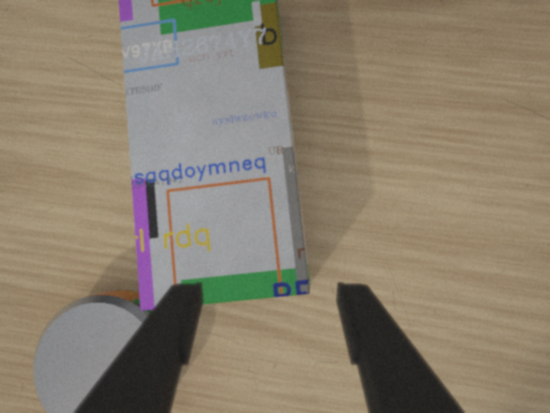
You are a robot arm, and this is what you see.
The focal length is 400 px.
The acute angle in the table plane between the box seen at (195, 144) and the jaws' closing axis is 84°.
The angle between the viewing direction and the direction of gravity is 8°.
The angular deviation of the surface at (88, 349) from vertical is 90°.
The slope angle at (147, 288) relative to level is 0°.
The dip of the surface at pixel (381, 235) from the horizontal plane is 0°.
